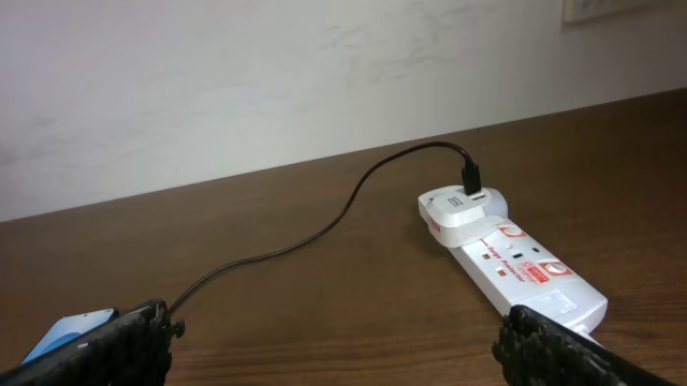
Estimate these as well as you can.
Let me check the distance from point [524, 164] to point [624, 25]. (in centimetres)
28.0 centimeters
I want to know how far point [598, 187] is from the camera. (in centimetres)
38.9 centimeters
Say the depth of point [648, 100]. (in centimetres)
54.4 centimeters
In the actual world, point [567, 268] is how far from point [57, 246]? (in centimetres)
71.0 centimeters
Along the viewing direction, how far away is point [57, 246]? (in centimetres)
56.7 centimeters
